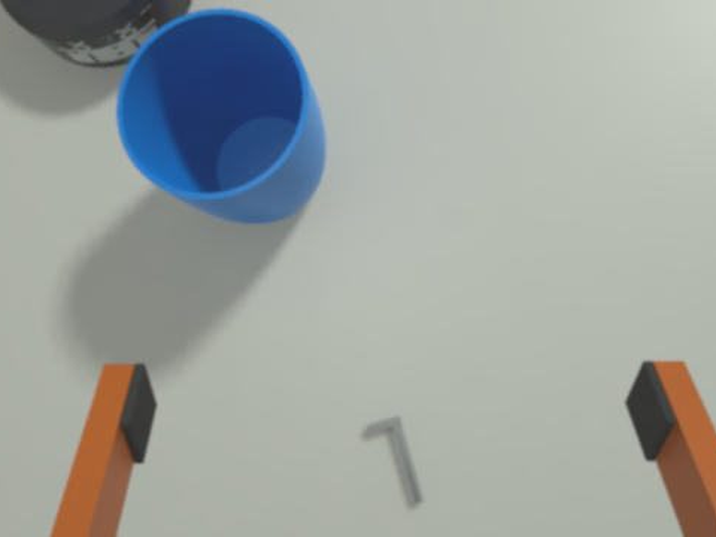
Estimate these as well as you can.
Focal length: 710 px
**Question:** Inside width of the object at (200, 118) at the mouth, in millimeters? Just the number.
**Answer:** 62

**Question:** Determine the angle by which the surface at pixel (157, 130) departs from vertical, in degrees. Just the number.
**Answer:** 3

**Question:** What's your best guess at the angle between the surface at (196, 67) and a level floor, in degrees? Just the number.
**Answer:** 87

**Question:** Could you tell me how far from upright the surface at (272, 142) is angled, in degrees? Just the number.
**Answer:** 90

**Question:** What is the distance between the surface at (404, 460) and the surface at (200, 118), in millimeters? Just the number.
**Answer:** 162

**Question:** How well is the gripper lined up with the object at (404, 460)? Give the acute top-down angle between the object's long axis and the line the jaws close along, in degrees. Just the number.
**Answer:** 74

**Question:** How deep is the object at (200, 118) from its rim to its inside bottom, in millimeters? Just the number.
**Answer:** 76

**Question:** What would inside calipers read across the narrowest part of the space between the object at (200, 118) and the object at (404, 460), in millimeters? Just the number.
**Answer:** 91

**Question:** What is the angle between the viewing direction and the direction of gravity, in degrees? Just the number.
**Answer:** 11

